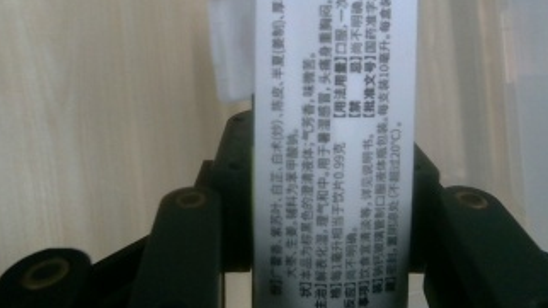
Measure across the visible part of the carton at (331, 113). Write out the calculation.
Real size ≈ 3.1 cm
Endpoints: (255, 112), (415, 115)
Size in the image = √((415 - 255)² + (115 - 112)²) = 160 px
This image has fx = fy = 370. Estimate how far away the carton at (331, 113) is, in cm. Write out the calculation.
Distance = focal length · real size / size in the image = 370 · 3.1 / 160 = 7.2 cm
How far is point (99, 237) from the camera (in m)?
0.28
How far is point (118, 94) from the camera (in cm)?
27.8
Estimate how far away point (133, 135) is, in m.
0.28
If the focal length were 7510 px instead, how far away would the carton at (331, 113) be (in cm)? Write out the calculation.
Distance = focal length · real size / size in the image = 7510 · 3.1 / 160 = 145.5 cm
